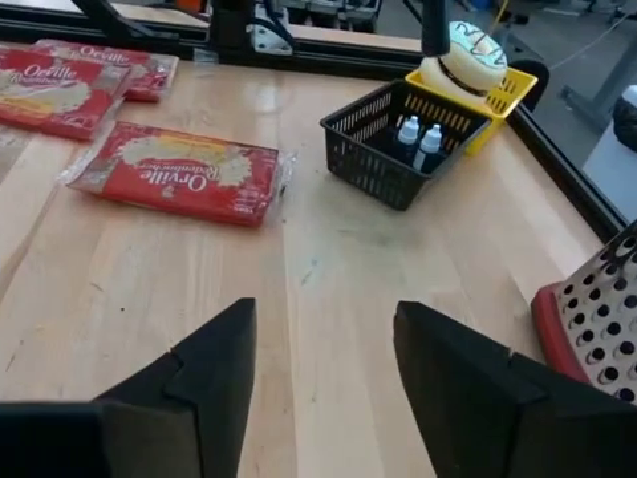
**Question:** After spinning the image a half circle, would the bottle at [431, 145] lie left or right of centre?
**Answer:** left

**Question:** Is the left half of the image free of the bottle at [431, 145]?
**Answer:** yes

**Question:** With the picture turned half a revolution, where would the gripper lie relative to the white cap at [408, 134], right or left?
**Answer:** right

